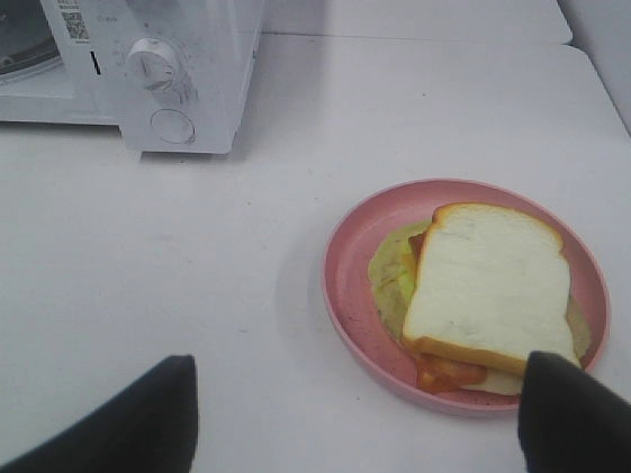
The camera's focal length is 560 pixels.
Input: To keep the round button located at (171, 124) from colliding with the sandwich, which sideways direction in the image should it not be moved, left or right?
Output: right
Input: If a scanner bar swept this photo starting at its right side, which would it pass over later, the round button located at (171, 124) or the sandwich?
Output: the round button
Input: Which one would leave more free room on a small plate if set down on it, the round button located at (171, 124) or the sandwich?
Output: the round button
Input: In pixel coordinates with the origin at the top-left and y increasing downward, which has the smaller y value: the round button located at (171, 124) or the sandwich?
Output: the round button
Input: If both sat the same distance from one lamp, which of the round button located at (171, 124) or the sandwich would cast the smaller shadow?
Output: the round button
